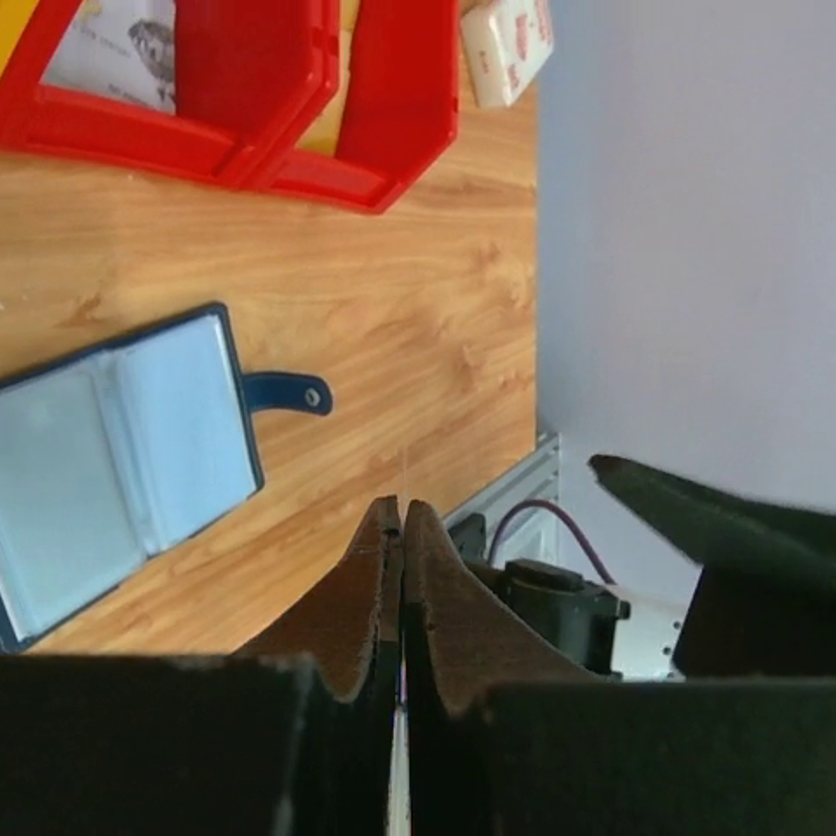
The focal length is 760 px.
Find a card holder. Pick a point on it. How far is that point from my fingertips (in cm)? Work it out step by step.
Where the fingertips would meet: pixel (401, 513), depth ≈ 14.9 cm
Card holder: pixel (89, 457), depth ≈ 30.9 cm
Forward = object depth - fingertip depth = 30.9 - 14.9 = 16.0 cm
Right of the fingertips ≈ -13.0 cm
Down from the fingertips ≈ -0.4 cm
Distance = √(forward² + right² + down²) = √(16.0² + (-13.0)² + (-0.4)²) = 20.6 cm
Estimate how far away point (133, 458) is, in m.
0.328
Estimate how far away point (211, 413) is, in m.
0.365
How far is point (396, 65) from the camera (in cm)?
40.8
